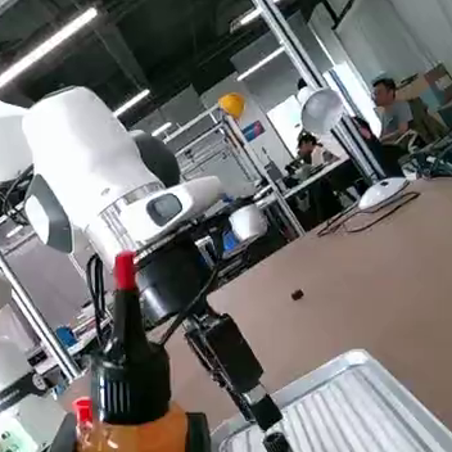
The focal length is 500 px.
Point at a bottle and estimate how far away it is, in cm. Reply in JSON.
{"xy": [134, 439], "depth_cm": 12.1}
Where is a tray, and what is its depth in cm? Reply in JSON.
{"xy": [362, 437], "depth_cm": 40.2}
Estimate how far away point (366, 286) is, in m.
0.750
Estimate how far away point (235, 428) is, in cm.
55.2
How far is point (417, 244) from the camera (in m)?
0.786
